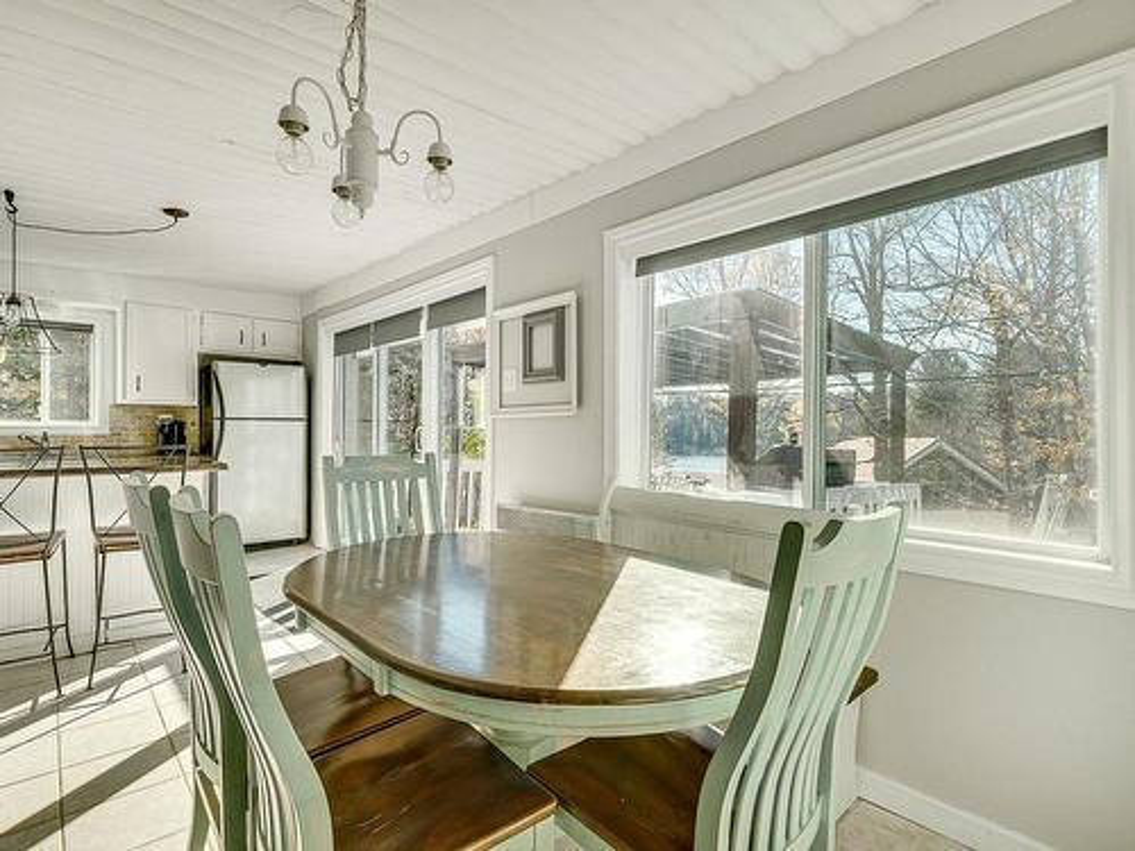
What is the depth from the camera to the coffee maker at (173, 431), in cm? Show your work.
Edge pixels: (171, 415), (171, 452)
True span across the line of sight ≈ 30.7 cm
Span in the image = 452 - 415 = 37 px
Focal length ≈ 610 px
Distance from the camera = focal length · true span / span in the image = 610 · 30.7 / 37 = 506.1 cm
